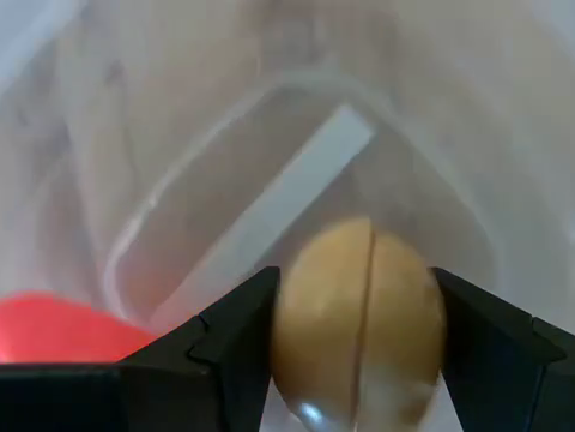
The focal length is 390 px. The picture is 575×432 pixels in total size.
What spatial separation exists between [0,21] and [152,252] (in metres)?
0.072

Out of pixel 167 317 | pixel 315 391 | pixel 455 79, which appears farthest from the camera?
pixel 167 317

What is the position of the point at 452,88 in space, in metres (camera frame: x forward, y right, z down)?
(0.105, 0.046, -0.036)

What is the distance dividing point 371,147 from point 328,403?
0.222 ft

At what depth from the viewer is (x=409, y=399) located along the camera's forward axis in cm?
7.8

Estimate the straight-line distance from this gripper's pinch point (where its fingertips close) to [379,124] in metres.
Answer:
0.046

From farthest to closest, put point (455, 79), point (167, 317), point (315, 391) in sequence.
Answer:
point (167, 317) > point (455, 79) > point (315, 391)

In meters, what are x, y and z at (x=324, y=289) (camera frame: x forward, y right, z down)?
(0.079, 0.008, 0.015)

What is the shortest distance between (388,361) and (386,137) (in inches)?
2.42

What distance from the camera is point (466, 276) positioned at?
11.7 cm

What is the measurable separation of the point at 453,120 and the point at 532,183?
3.2cm

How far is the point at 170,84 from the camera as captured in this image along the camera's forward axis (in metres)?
0.111

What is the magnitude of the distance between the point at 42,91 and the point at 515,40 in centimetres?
13.2

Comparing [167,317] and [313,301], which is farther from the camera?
[167,317]

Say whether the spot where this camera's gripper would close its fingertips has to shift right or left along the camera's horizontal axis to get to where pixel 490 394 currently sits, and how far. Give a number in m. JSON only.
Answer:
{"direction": "right", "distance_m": 0.018}

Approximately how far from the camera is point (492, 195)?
0.364 feet

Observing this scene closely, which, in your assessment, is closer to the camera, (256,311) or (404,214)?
(256,311)

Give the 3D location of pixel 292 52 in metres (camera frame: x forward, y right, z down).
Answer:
(0.107, 0.002, -0.045)

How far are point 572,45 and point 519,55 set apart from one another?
15mm

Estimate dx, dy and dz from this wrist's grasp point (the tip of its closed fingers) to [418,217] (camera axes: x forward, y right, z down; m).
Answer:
(0.006, 0.019, -0.020)

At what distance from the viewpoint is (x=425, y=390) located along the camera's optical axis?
7.9 centimetres

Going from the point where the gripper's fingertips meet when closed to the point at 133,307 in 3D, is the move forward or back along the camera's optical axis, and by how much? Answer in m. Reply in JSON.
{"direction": "forward", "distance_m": 0.019}

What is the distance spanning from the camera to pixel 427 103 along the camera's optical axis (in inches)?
4.17

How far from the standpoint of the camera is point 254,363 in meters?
0.079

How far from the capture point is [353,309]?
77 mm

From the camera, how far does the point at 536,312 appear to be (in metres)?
0.118

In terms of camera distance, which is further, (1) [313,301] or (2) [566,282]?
(2) [566,282]
